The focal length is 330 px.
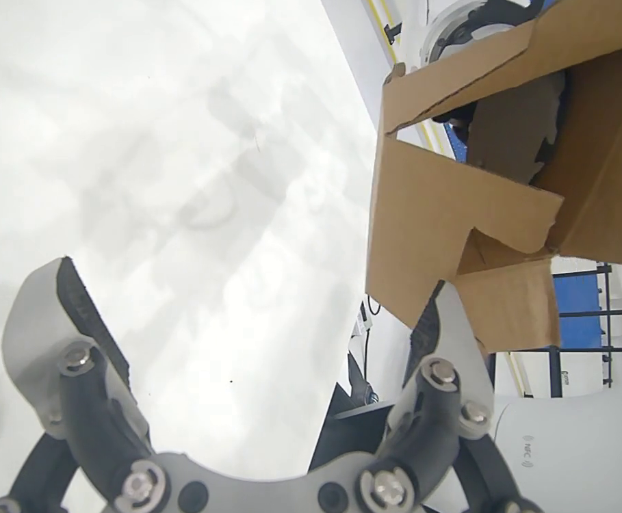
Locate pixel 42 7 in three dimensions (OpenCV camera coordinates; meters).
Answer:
(-0.186, -0.176, 0.199)

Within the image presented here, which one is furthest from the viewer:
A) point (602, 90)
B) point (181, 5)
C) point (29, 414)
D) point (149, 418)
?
point (181, 5)

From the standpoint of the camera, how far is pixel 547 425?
41.0 cm

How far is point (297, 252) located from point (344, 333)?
0.151 metres

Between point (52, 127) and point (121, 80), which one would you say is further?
point (121, 80)

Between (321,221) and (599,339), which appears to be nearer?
(321,221)

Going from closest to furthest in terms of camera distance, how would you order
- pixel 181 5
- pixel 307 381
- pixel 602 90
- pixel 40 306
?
pixel 40 306 < pixel 602 90 < pixel 181 5 < pixel 307 381

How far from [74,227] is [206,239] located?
0.113m

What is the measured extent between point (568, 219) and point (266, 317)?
0.273 meters

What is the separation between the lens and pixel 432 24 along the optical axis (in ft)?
0.901

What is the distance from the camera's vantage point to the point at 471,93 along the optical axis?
108mm

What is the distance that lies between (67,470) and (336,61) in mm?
648

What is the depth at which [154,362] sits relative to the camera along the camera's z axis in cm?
23.6

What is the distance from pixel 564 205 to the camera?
0.134 metres

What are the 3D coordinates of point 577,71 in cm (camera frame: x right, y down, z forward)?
(9.6, -6.7, 12.5)

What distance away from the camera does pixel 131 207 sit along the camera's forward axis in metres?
0.238

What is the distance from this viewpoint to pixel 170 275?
25.9cm

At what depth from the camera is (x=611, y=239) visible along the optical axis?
0.122 m

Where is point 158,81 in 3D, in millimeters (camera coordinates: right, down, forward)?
(-133, -155, 274)

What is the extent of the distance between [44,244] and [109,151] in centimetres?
8.6

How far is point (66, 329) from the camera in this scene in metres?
0.076

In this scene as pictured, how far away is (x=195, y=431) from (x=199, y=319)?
93 millimetres

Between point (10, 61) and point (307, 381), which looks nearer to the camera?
point (10, 61)
